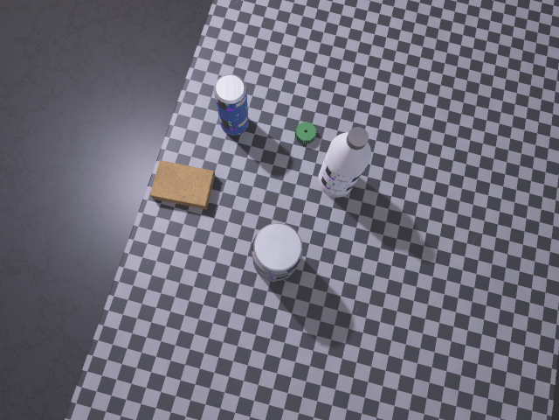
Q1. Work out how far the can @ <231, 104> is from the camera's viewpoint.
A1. 28.7 inches.

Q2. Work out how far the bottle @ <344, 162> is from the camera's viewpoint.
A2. 26.9 inches.

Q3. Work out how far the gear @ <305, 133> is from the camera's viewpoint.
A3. 33.1 inches.

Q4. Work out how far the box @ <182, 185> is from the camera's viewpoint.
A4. 31.5 inches.

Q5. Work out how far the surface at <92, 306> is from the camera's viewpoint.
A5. 63.3 inches.

